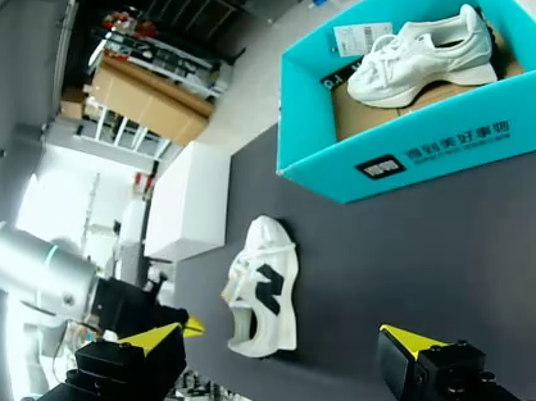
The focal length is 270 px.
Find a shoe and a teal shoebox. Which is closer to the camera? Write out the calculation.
Shoe: pixel (257, 291), depth ≈ 48.0 cm
Teal shoebox: pixel (325, 163), depth ≈ 34.2 cm
Depths: 34.2 < 48.0
Answer: teal shoebox
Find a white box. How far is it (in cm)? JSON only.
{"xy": [187, 210], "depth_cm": 70.3}
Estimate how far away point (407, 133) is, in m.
0.26
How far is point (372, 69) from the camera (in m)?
0.37
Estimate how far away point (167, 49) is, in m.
2.64
